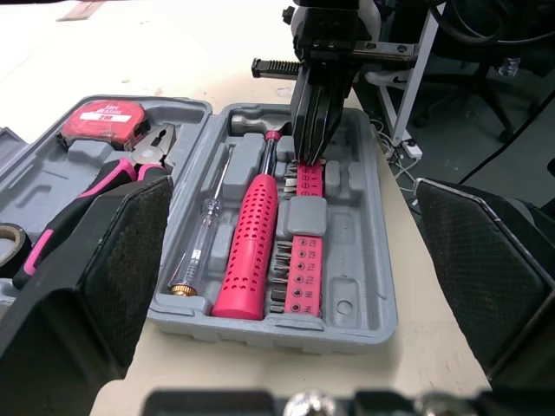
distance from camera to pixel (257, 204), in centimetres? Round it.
20 centimetres.
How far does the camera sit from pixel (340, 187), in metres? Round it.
0.22 metres.
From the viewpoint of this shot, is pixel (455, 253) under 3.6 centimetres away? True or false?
False.
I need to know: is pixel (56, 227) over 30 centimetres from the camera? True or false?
False.
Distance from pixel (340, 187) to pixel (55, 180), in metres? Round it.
0.20 metres.
